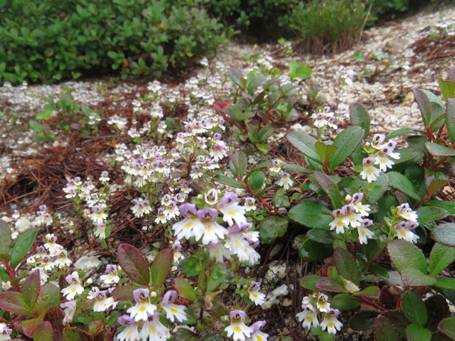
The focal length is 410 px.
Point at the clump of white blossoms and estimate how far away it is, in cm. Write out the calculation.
Position in the image: (216, 231)
Opposite edges: (181, 205), (259, 255)
Span in pixels = √((259 - 181)² + (255 - 205)²) = 93 px
Real span ≈ 3.3 cm
Distance from the camera = focal length · real span / span in pixels = 410 · 3.3 / 93 = 14.5 cm
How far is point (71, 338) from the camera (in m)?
0.163
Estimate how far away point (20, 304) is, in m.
0.175
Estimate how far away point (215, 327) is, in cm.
16.1
